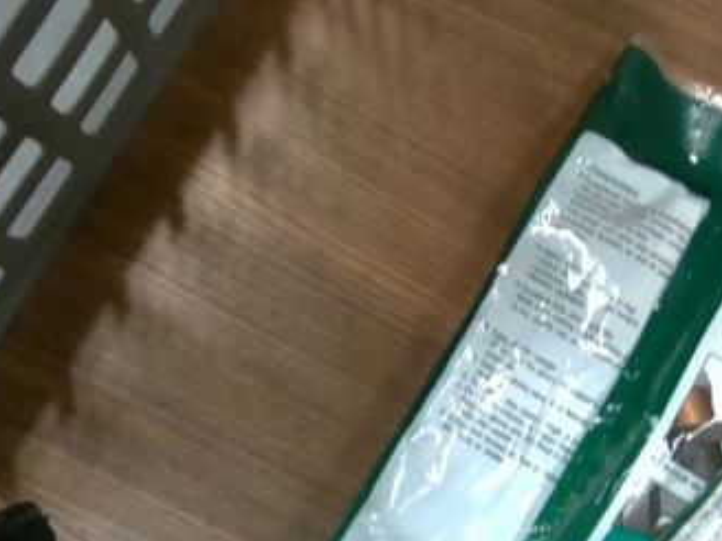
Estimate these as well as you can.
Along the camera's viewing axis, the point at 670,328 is 23.1 centimeters out.
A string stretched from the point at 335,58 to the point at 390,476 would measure 15.5 centimeters.
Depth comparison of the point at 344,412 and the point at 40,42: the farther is the point at 344,412.
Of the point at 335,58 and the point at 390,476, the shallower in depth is the point at 390,476.
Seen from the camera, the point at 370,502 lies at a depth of 23.5 centimeters.
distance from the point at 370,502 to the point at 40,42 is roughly 16.3 centimeters
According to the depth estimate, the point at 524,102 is 26.7 centimeters from the camera.
